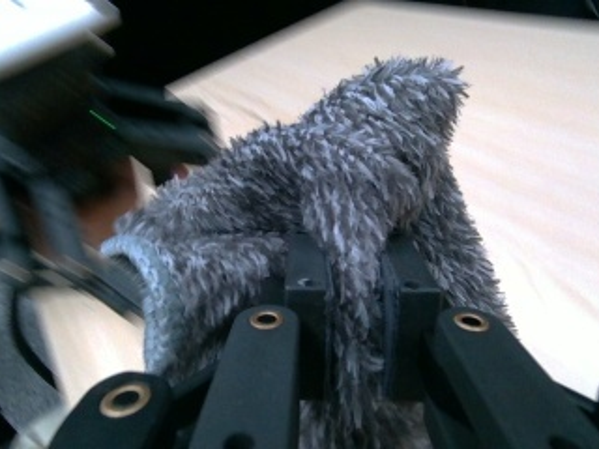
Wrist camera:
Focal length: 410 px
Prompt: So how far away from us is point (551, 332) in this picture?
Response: 204 millimetres.

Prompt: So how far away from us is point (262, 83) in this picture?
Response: 513 millimetres.

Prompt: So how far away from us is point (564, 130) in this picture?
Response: 318 millimetres.

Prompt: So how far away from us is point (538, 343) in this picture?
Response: 202 millimetres.

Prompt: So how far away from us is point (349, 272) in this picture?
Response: 84 millimetres.

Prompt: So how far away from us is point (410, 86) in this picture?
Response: 96 millimetres.

